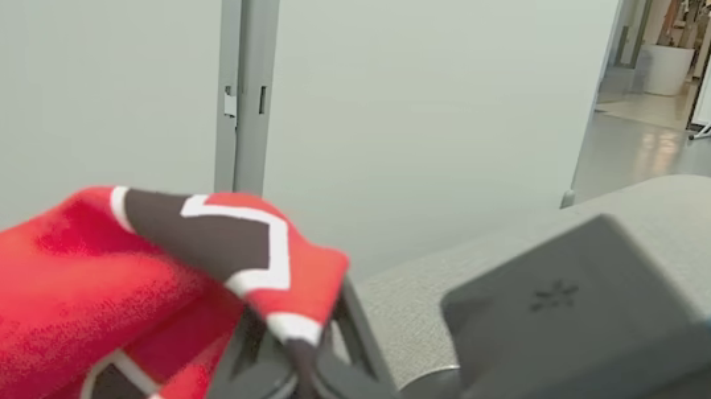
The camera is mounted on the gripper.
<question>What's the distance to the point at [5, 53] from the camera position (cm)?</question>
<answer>59.6</answer>
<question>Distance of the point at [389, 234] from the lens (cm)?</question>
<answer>111.4</answer>
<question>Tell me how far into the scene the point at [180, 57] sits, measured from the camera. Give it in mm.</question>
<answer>736</answer>
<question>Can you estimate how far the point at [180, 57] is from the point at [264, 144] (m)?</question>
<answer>0.172</answer>
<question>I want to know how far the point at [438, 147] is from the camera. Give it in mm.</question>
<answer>1140</answer>
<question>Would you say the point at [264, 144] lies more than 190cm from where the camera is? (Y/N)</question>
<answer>N</answer>
